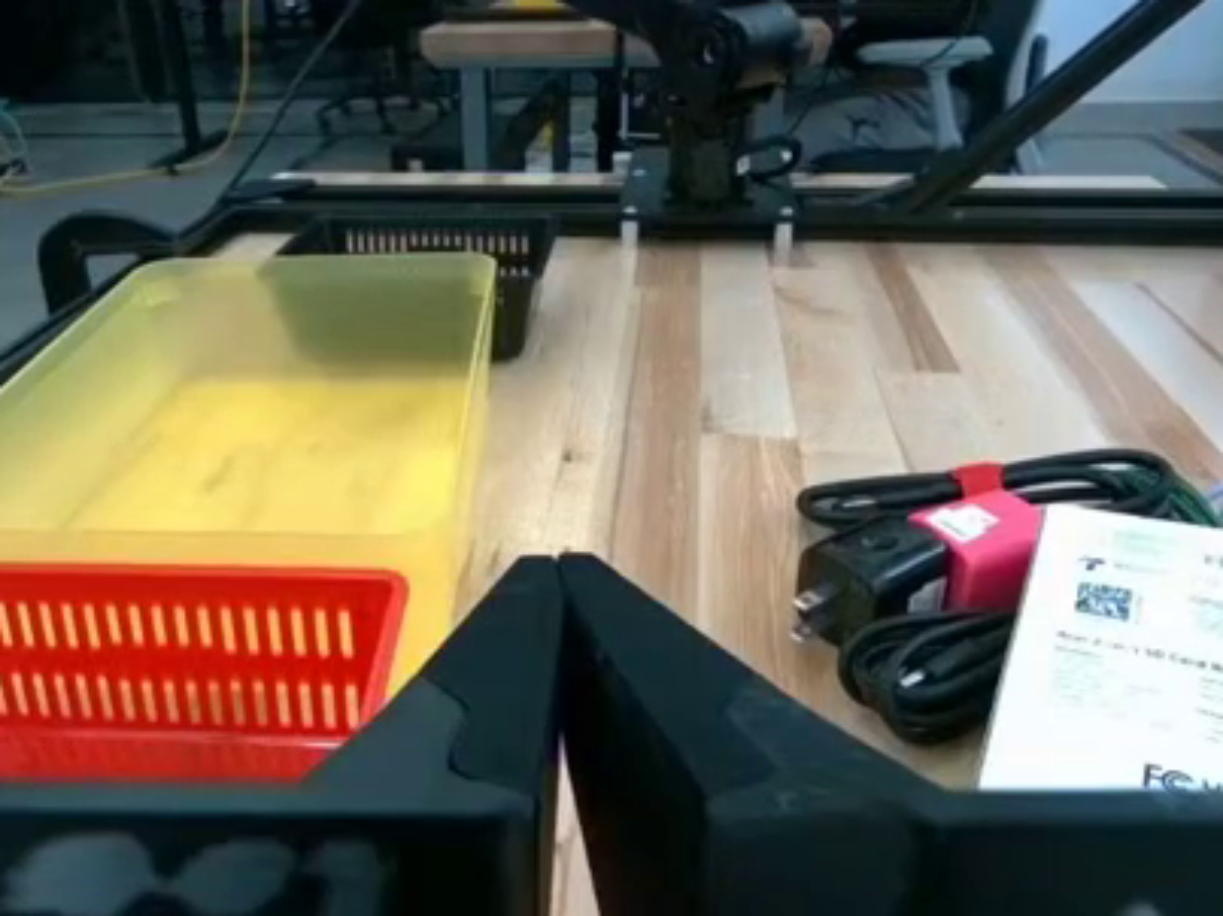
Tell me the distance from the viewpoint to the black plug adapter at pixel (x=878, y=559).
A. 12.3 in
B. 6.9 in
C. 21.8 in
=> A
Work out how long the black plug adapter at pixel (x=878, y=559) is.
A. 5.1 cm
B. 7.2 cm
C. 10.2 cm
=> A
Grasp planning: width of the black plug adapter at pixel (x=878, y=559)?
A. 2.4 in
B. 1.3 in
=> B
